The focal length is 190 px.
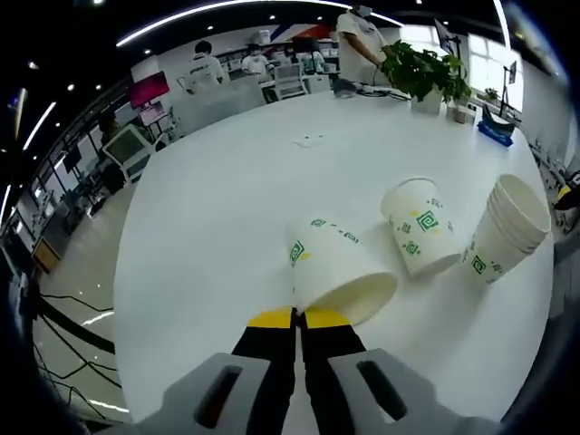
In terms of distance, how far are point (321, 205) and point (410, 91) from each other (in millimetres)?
704

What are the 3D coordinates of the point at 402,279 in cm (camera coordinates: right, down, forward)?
(10.8, 6.0, 16.3)

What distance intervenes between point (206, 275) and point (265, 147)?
0.328m

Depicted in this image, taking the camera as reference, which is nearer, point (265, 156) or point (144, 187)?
point (265, 156)

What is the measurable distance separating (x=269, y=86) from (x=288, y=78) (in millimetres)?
310

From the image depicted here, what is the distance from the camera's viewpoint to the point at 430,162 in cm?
29.7

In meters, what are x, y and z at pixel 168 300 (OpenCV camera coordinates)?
(-0.155, 0.099, 0.183)

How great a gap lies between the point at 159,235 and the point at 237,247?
0.548 feet

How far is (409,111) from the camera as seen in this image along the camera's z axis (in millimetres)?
570

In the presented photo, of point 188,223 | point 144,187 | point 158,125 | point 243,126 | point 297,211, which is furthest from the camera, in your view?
point 158,125

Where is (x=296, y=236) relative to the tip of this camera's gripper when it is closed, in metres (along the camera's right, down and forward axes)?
(0.004, -0.038, 0.018)

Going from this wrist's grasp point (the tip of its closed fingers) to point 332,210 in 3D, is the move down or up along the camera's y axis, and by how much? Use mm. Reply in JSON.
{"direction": "up", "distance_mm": 61}

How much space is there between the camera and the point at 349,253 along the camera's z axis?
109 millimetres

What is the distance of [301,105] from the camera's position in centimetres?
72.8

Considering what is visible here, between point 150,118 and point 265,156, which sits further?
point 150,118

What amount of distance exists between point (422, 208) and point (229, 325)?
21.2cm

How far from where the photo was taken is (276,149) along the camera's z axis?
407 mm

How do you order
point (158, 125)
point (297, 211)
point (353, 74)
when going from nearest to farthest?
point (297, 211) → point (353, 74) → point (158, 125)

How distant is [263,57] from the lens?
2.872 meters

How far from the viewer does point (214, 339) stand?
0.149m

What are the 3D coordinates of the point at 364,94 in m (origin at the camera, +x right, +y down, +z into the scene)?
(0.364, -0.646, 0.798)

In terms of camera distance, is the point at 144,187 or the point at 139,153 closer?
the point at 144,187

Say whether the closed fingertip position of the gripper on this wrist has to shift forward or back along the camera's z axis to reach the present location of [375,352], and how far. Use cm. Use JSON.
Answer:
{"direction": "back", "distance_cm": 6.9}

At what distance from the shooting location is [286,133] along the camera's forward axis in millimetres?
478

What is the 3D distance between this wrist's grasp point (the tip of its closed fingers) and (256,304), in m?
0.068

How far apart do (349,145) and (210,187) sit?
0.968ft

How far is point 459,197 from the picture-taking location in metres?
0.223
